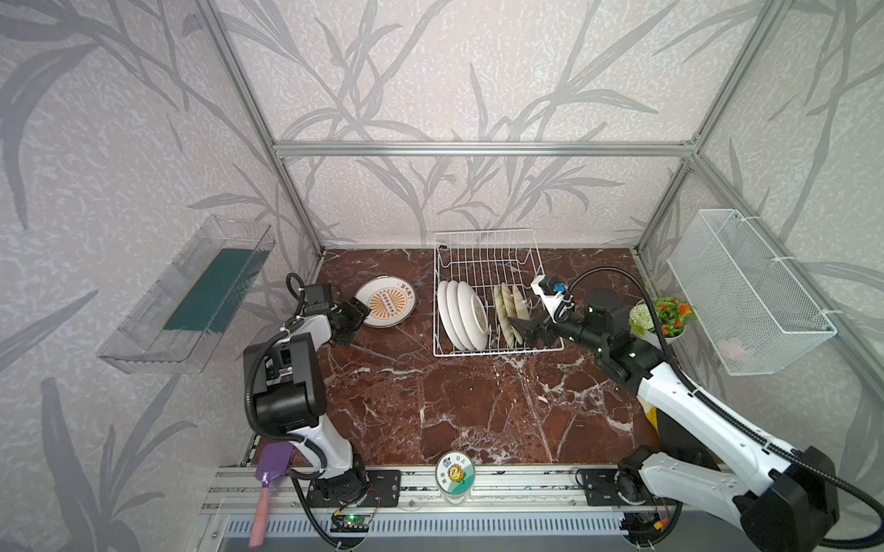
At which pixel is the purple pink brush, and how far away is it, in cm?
(276, 457), 79.9 cm
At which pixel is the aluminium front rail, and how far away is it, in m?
(221, 485), 0.765 m
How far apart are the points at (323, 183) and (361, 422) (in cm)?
72.0
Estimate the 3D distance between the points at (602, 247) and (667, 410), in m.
0.813
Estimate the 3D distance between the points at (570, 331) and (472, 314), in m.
0.296
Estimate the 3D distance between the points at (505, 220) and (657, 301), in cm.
54.0
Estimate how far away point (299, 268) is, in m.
1.164
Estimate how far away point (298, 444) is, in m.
0.534
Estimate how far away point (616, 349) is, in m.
0.570
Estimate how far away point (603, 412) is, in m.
0.867
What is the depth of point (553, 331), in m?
0.673
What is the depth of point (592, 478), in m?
0.759
